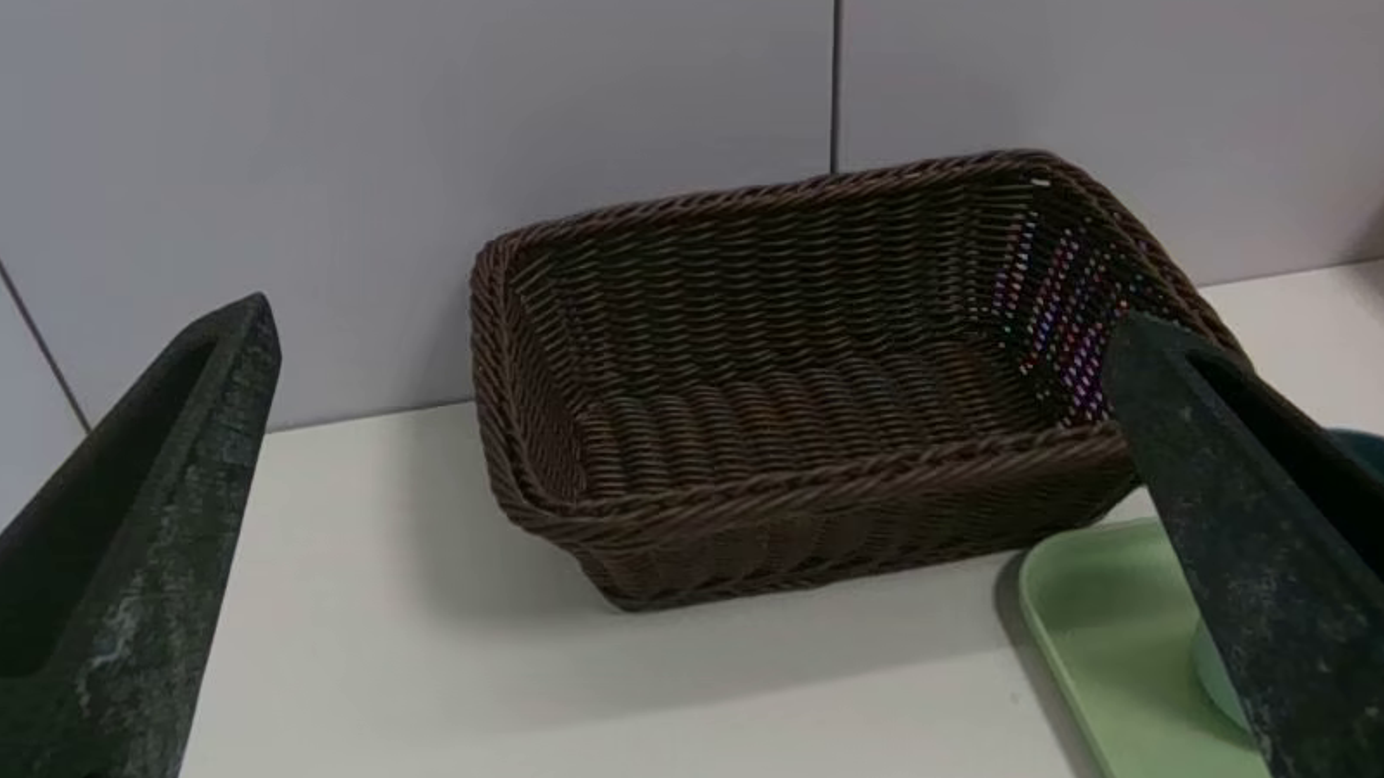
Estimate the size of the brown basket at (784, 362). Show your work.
Real span ≈ 29.6 cm
Opposite edges: (482, 430), (1218, 322)
Apparent span = √((1218 − 482)² + (430 − 322)²) = 744 px
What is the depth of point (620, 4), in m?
0.485
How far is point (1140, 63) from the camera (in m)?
0.529
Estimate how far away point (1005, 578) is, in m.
0.473
